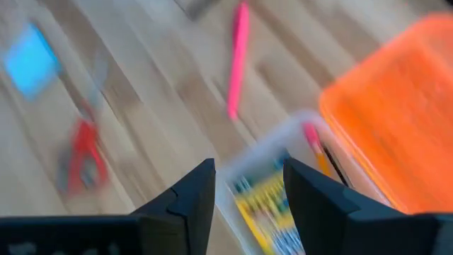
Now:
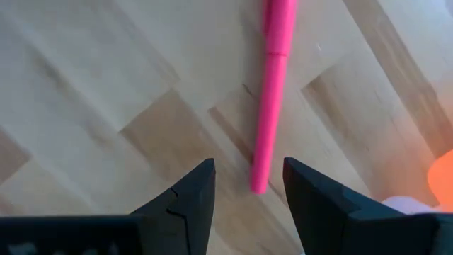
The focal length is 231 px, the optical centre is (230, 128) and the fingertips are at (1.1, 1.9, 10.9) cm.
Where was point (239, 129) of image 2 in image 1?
[224, 87]
